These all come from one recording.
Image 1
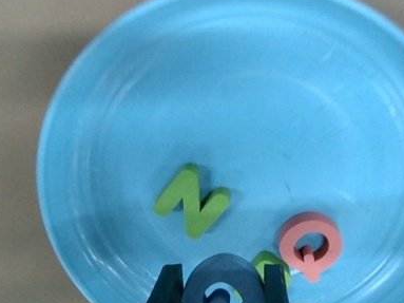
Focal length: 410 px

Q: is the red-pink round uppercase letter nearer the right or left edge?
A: right
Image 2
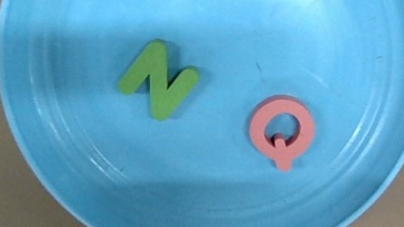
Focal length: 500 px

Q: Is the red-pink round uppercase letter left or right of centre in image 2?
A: right
